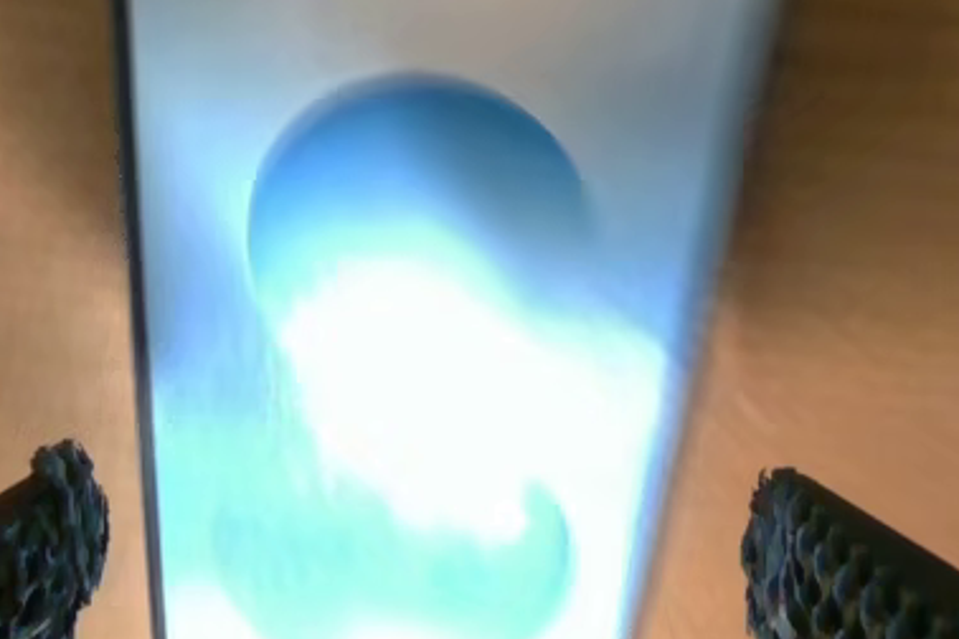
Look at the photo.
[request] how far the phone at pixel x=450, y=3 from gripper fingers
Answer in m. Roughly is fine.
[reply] My estimate: 0.06m.
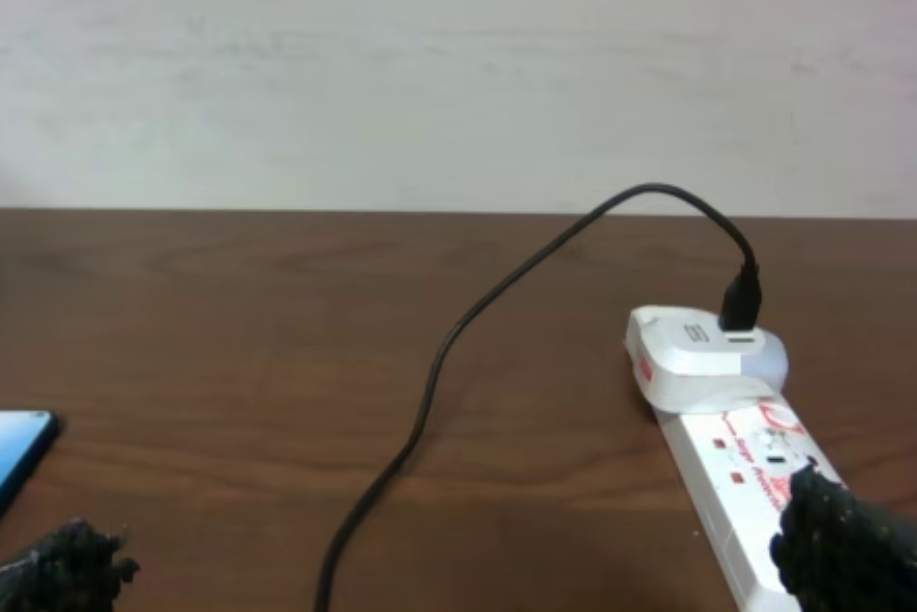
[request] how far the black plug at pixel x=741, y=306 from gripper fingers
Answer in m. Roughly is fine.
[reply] My estimate: 0.29m.
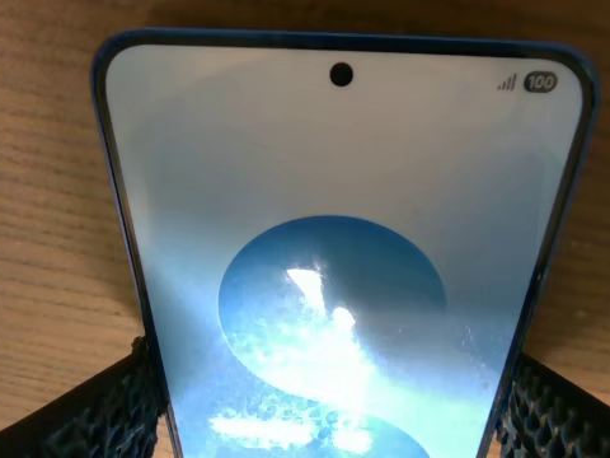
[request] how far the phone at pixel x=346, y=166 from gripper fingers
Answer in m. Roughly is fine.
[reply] My estimate: 0.05m.
